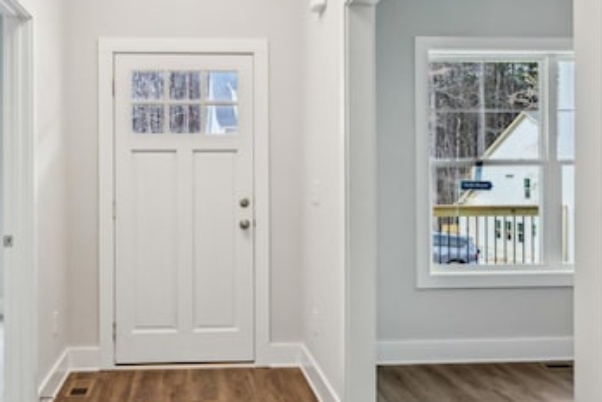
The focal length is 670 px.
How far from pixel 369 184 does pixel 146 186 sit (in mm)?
1749

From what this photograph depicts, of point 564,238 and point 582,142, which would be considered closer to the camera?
point 582,142

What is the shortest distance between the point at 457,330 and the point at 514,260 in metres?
0.60

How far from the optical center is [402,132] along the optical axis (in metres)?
4.39

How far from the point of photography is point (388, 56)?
14.3 feet

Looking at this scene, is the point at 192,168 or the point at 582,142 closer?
the point at 582,142

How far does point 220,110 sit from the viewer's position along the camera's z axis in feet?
14.2

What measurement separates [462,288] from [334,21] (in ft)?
6.73

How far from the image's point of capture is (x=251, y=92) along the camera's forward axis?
434cm

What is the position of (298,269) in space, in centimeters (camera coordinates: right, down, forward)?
(-2, 45, 442)

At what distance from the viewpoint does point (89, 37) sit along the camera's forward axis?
419 centimetres

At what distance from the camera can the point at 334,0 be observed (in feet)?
11.1

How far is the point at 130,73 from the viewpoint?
424cm

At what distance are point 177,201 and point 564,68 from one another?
2710mm

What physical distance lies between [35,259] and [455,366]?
8.81 ft

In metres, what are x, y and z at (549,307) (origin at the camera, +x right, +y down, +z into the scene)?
(1.62, 0.70, 4.55)

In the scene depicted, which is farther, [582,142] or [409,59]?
[409,59]

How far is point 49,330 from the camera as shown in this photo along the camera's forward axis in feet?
12.2

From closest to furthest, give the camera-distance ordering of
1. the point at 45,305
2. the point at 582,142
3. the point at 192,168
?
1. the point at 582,142
2. the point at 45,305
3. the point at 192,168

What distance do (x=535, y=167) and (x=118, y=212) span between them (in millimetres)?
2759

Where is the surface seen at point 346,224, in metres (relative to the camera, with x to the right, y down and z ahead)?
(0.20, 0.10, 3.09)

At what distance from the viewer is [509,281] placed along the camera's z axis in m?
4.51

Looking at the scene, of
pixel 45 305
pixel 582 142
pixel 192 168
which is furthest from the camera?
pixel 192 168
